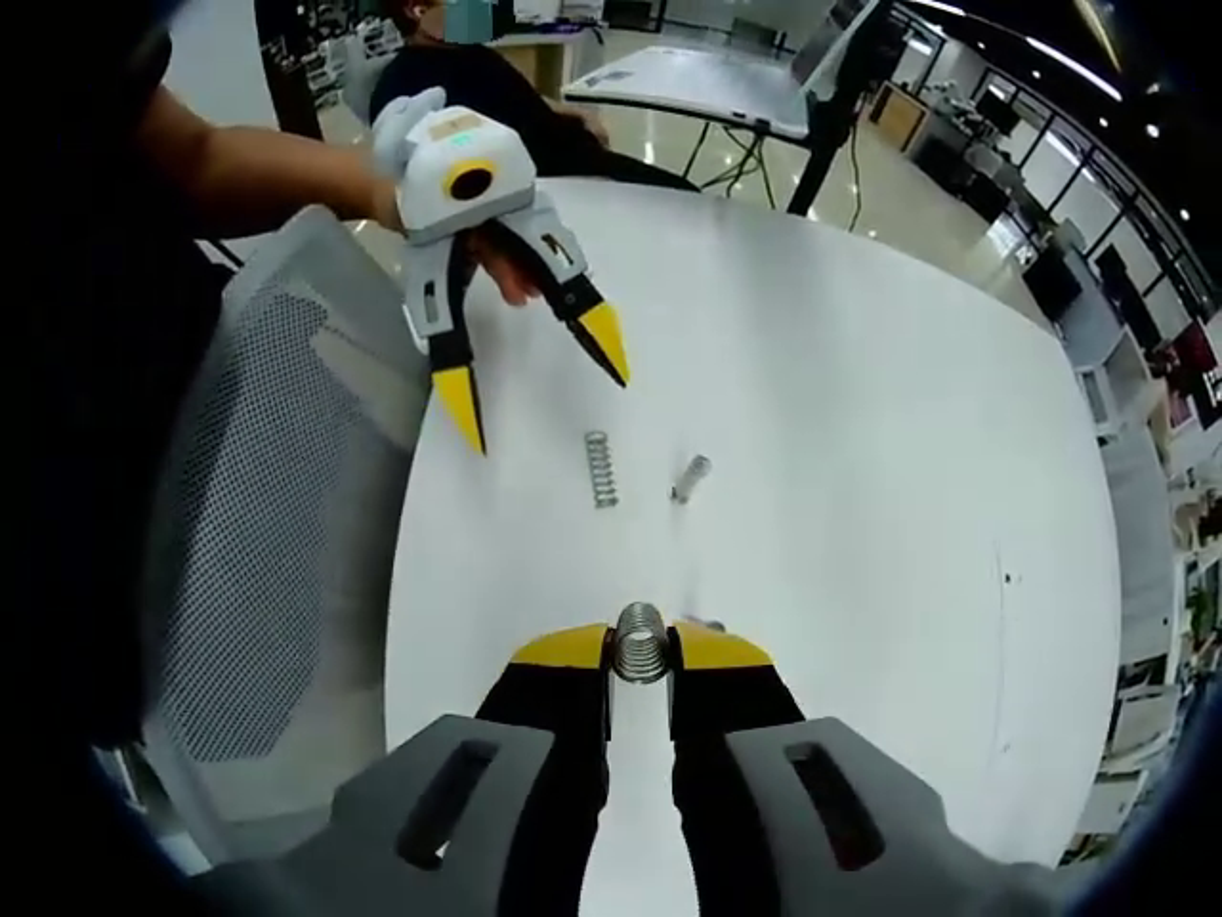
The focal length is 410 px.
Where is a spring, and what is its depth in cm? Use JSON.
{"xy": [600, 463], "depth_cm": 28.7}
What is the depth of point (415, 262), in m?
0.189
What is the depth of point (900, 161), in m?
2.724
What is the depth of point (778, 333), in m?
0.358
